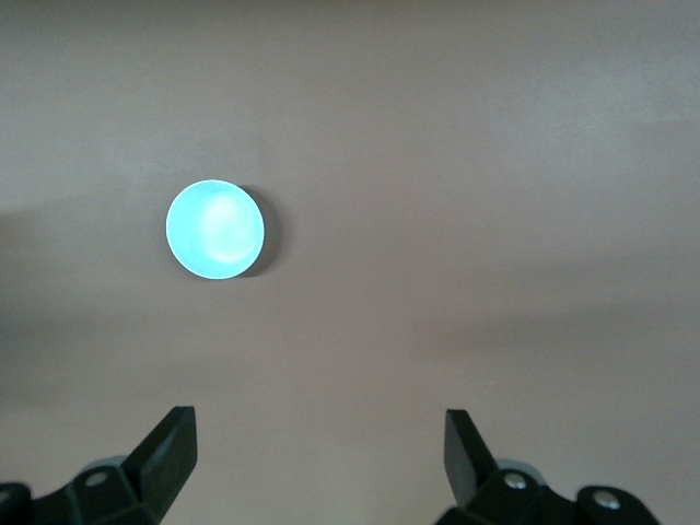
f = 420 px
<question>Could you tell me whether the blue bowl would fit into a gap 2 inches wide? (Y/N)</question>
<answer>N.</answer>
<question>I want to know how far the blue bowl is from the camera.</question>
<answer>21.5 inches.</answer>
